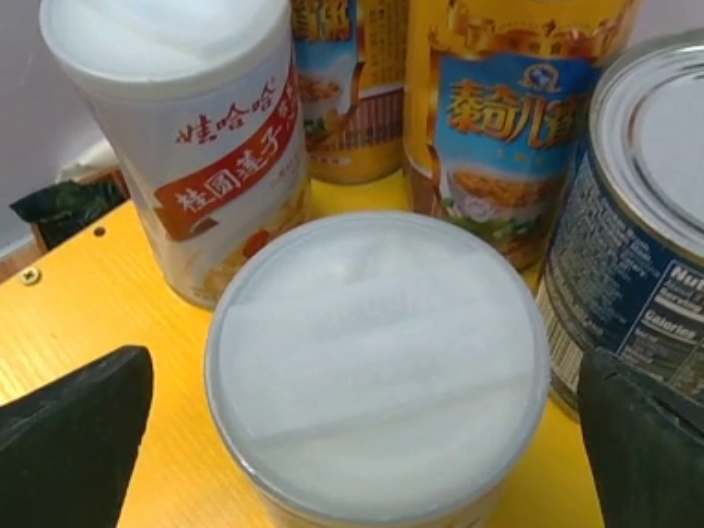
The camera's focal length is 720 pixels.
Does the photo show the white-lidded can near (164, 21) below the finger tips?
No.
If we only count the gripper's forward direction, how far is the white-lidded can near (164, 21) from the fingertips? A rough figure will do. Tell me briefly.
About 87mm along the axis.
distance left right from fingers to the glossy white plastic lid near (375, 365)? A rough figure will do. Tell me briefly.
Maybe 3mm to the right.
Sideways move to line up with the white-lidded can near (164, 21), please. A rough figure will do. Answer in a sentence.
It's 53mm to the left.
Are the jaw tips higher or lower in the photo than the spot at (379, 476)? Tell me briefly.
In the photo, the jaw tips appear higher than the spot at (379, 476).
